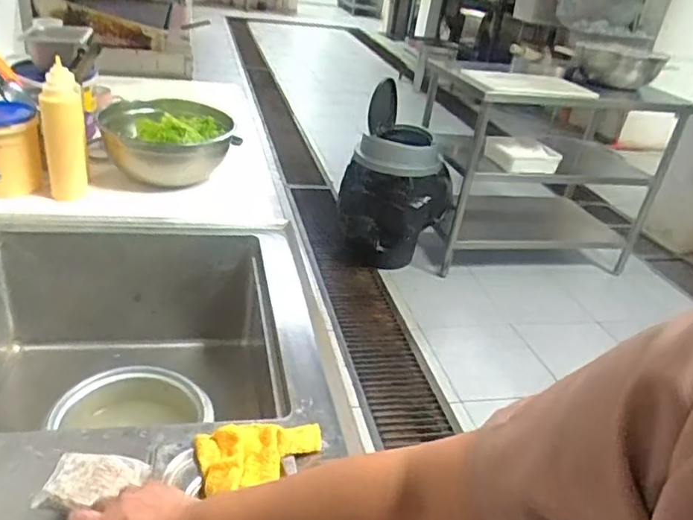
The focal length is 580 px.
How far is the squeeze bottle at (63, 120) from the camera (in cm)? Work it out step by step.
Endpoints: (55, 56), (71, 201)
Real size ≈ 32.1 cm
Size in the image = sqrt((71 - 55)^2 + (201 - 56)^2) = 146 px
Distance = focal length * real size / size in the image = 580 * 32.1 / 146 = 127.5 cm
